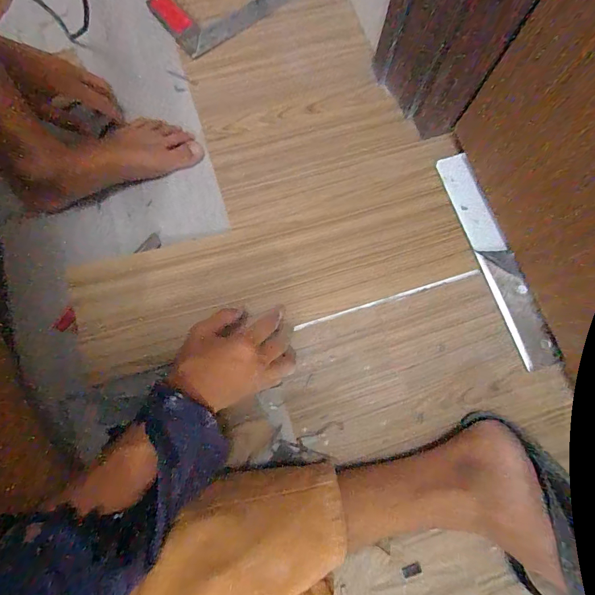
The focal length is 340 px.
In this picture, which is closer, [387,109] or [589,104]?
[589,104]

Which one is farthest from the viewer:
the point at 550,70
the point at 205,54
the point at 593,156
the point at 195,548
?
the point at 205,54

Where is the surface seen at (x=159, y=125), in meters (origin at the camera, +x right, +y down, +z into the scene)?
(-0.208, -0.260, 0.519)

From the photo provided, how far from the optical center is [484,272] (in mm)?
487

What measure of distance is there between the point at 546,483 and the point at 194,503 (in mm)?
372

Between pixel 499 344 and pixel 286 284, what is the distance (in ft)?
0.98

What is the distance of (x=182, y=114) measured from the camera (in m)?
0.54

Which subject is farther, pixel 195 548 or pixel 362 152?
pixel 362 152

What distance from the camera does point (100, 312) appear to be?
1.446 feet

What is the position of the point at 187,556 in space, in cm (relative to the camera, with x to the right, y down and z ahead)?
(-10.2, 24.1, 32.0)

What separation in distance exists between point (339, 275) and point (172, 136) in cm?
32.0

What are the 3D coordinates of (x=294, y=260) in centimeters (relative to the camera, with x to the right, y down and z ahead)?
(-0.4, -5.3, 48.8)

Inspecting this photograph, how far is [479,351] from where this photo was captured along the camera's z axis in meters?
0.47

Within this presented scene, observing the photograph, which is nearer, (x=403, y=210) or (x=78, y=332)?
(x=78, y=332)

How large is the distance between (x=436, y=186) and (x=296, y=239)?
0.23m

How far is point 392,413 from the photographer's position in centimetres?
44.7

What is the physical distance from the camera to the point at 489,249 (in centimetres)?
48.9

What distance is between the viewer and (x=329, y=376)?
45.3 centimetres

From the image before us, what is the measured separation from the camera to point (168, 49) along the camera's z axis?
1.841 ft

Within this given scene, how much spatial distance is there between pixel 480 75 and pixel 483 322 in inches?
13.29

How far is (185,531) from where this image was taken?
327 millimetres

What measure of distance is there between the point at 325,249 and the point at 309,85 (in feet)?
0.95

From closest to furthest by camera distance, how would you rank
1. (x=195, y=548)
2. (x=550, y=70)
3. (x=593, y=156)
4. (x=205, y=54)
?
(x=195, y=548) < (x=550, y=70) < (x=593, y=156) < (x=205, y=54)
